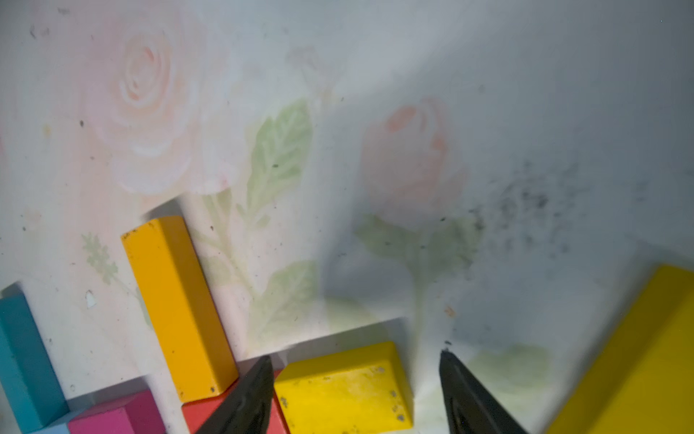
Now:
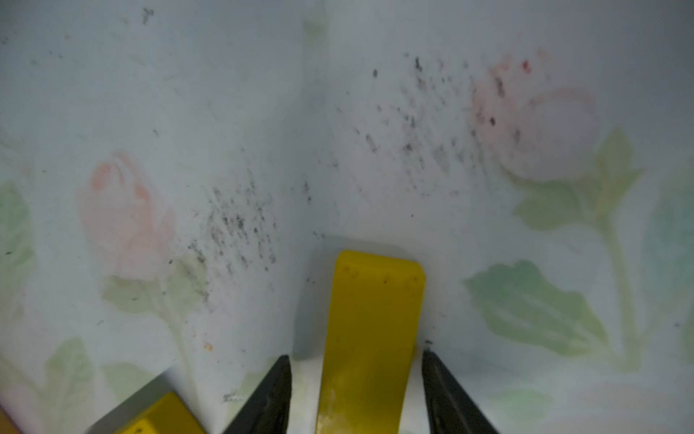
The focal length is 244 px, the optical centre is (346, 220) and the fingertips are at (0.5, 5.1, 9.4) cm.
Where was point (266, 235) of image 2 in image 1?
[566, 223]
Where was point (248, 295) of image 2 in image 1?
[519, 277]
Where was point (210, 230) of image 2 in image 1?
[502, 201]
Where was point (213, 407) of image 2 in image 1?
[427, 369]
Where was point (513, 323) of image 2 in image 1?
out of view
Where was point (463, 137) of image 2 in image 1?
out of view
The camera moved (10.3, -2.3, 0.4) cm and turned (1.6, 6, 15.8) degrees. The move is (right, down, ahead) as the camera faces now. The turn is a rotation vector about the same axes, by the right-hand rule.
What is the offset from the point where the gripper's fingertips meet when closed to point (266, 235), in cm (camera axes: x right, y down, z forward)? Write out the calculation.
In image 1: (566, 223)
Lens distortion: small
Without the rotation = (566, 223) rotated by (-1.6, -6, -15.8) degrees = (518, 177)
Disparity in x = 518 - 266 = 252 px
Pixels from centre = 518 - 346 = 172 px
Depth = (focal length * move right - pixels from centre * move ahead) / disparity = (244 * 10.3 - 172 * 0.4) / 252 = (2513.2 - 68.8) / 252 = 2444.4 / 252 = 9.7 cm
Right of the camera = (x - centre x) * depth / focal length = (266 - 346) * 9.7 / 244 = -3.2 cm
Down from the camera = (y - centre y) * depth / focal length = (235 - 220) * 9.7 / 244 = 0.6 cm
Offset = (right, down, depth) - fingertips = (-3.2, 0.6, 9.7) - (0.5, 5.1, 9.4) = (-3.7, -4.5, 0.3) cm
Is that point where the fingertips would close? no
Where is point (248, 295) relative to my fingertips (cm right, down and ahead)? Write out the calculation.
In image 1: (519, 277)
Lens distortion: small
Without the rotation = (519, 277) rotated by (-1.6, -6, -15.8) degrees = (493, 237)
Disparity in x = 493 - 248 = 245 px
Pixels from centre = 493 - 346 = 147 px
Depth = (focal length * move right - pixels from centre * move ahead) / disparity = (244 * 10.3 - 147 * 0.4) / 245 = (2513.2 - 58.8) / 245 = 2454.4 / 245 = 10.0 cm
Right of the camera ~ -4.0 cm
Down from the camera ~ 2.9 cm
Offset = (right, down, depth) - fingertips = (-4.0, 2.9, 10.0) - (0.5, 5.1, 9.4) = (-4.5, -2.2, 0.6) cm
Is that point where the fingertips would close? maybe
